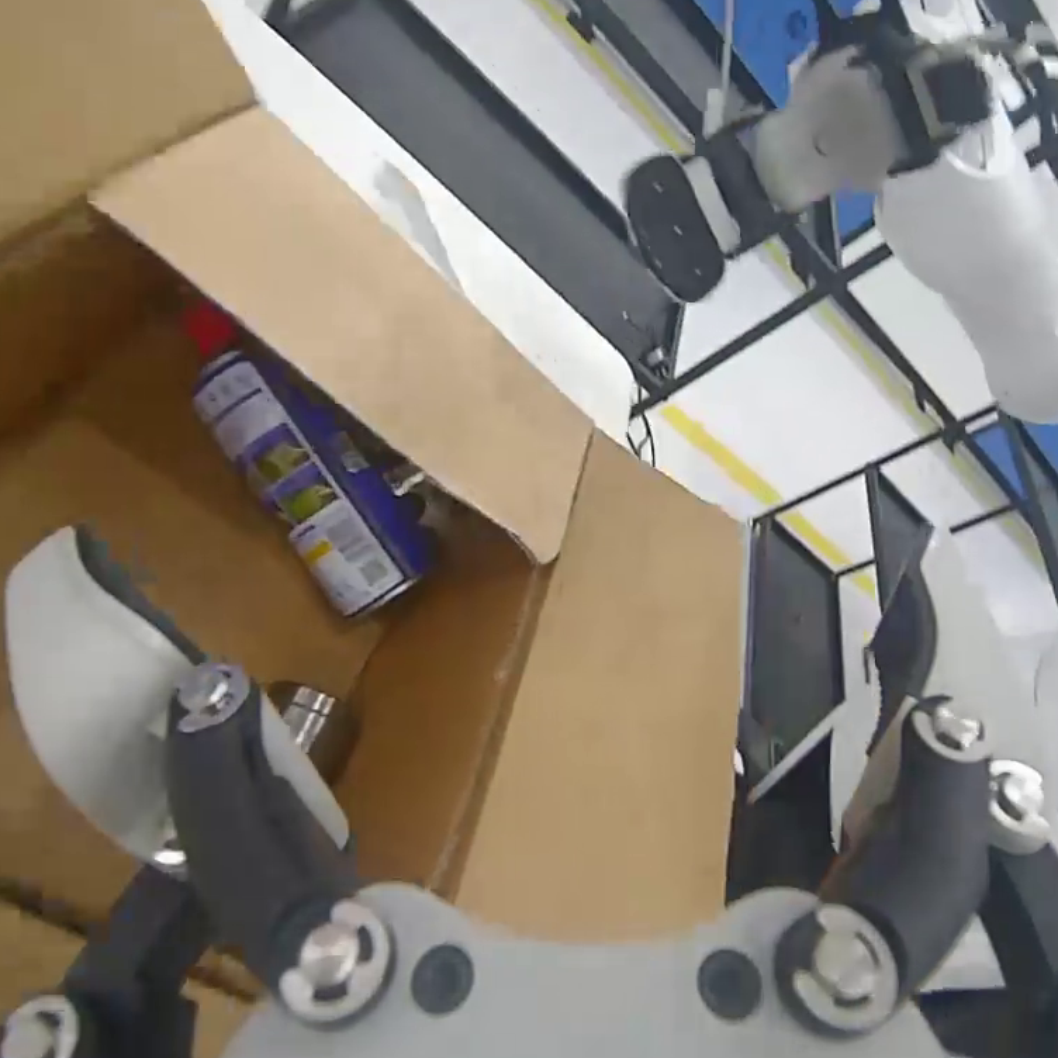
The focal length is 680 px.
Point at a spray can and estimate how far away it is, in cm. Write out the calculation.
Location: (355, 532)
Edges: (198, 302), (403, 591)
Size in pixels = sqrt((403 - 198)^2 + (591 - 302)^2) = 354 px
Actual size: about 19.8 cm
Distance from the camera = focal length * actual size / size in pixels = 680 * 19.8 / 354 = 38.0 cm
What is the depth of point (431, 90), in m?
1.074
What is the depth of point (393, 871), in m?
0.239
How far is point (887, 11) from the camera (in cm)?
28.7
